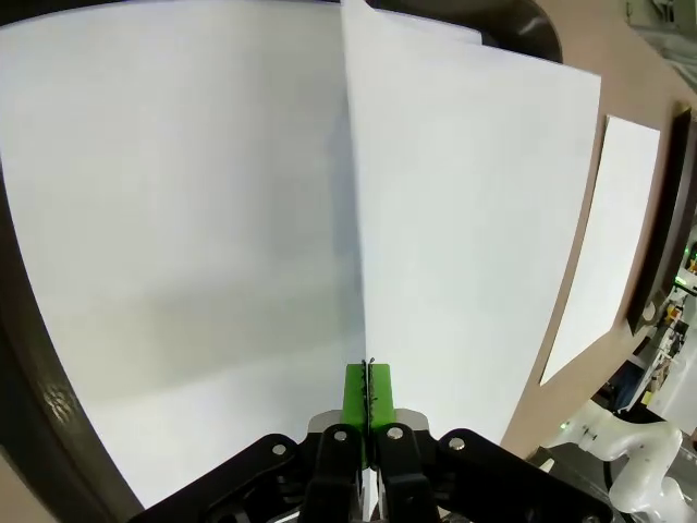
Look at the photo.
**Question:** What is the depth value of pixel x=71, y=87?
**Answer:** 9 cm

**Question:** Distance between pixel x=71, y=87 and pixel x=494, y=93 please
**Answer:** 20 cm

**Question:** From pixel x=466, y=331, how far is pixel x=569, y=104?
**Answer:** 18 cm

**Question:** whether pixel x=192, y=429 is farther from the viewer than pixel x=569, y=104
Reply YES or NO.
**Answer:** NO

